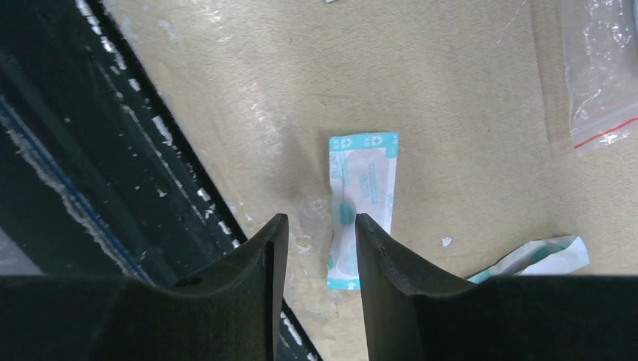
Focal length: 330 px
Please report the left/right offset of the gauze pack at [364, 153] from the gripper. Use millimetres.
right 19 millimetres
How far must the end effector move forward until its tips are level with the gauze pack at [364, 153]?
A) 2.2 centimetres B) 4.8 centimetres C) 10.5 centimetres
A
